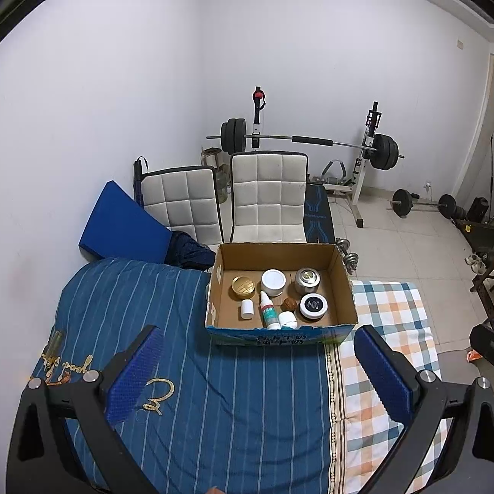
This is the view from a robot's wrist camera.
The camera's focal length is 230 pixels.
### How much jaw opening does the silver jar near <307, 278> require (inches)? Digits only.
2.7

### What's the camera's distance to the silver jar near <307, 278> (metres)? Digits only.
0.605

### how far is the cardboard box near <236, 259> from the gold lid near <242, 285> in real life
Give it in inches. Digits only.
3.2

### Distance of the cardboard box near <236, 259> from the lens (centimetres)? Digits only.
65.8

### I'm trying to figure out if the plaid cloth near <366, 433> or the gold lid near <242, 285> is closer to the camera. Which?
plaid cloth

